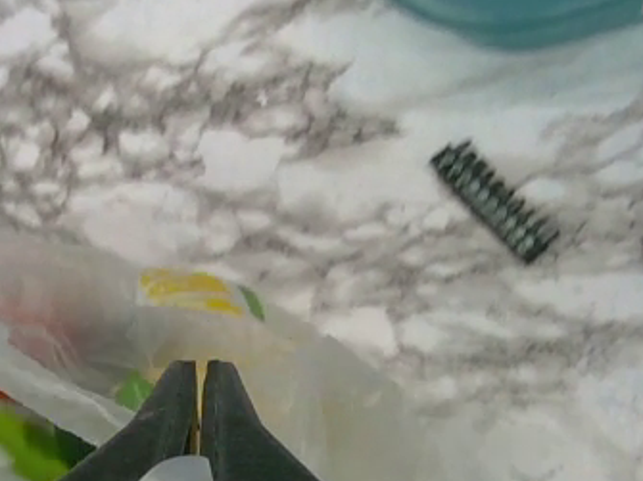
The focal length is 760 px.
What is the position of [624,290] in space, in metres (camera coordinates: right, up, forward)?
(0.149, -0.025, 0.389)

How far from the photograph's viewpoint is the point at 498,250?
16.13 inches

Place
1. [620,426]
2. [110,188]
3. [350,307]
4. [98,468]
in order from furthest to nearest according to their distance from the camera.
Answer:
[110,188], [350,307], [620,426], [98,468]

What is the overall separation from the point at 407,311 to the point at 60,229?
0.761 feet

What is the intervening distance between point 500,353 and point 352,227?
0.106m

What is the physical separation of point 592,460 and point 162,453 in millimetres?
324

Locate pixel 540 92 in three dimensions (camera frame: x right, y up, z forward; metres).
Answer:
(0.117, 0.080, 0.428)

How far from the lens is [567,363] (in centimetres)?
38.6

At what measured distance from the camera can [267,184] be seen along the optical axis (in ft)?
1.484

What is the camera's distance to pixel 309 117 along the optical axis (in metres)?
0.458

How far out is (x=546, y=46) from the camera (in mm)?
428

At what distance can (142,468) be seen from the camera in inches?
3.50

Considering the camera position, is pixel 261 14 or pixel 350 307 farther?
pixel 261 14

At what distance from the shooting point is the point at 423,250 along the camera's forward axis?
0.419 m

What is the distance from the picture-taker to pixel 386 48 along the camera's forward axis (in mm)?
458

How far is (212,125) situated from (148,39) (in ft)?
0.276

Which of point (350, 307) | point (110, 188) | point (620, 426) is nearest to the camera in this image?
point (620, 426)

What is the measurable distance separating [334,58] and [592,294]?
0.200 metres

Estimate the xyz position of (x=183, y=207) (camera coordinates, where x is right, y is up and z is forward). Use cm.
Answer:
(-8.6, 2.0, 46.2)

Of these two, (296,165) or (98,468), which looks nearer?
(98,468)

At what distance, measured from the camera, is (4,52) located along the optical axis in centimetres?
53.3

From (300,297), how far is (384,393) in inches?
2.95
